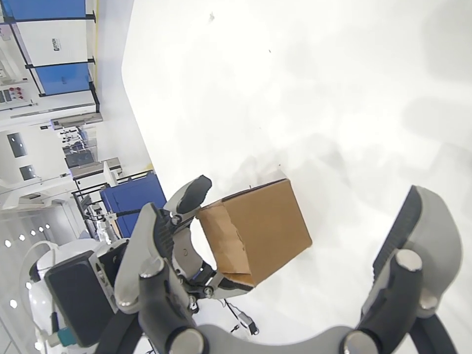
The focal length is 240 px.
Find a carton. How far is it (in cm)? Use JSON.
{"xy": [260, 234], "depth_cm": 22.9}
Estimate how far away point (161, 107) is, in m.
0.479
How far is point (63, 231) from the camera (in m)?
4.997
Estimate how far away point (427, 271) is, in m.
0.078
